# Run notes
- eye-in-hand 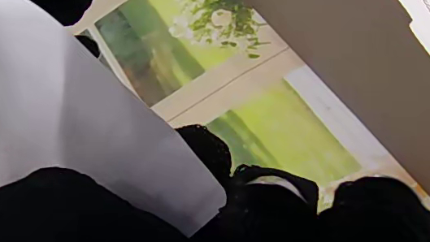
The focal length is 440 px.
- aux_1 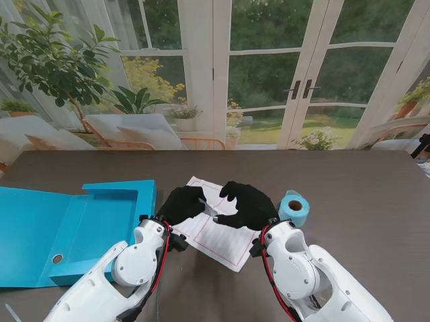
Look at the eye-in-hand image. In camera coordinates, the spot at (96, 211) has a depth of 7 centimetres.
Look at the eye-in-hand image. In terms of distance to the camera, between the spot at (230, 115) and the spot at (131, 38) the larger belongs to the spot at (131, 38).
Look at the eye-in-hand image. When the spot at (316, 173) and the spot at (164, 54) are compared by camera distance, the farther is the spot at (164, 54).
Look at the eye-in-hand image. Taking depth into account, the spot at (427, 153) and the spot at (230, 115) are 25 centimetres apart.
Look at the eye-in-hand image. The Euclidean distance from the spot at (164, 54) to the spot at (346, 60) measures 31 centimetres.
